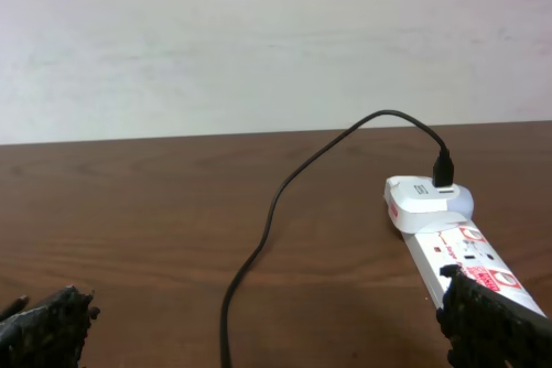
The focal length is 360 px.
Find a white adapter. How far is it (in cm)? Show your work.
Position in the image: (430, 210)
Opposite edges: (421, 273), (483, 236)
Size in pixels = √((483 − 421)² + (273 − 236)²) = 72 px
True size ≈ 6.5 cm
Depth = focal length × true size ÷ size in pixels = 360 × 6.5 ÷ 72 = 32.5 cm
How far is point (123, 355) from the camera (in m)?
0.27
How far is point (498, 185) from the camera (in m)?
0.42
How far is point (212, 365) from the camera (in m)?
0.26
